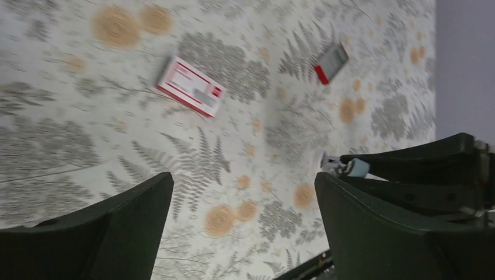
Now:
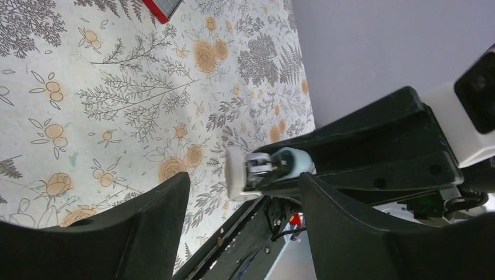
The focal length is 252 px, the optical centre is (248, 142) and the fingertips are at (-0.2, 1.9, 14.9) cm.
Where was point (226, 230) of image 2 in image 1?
[327, 256]
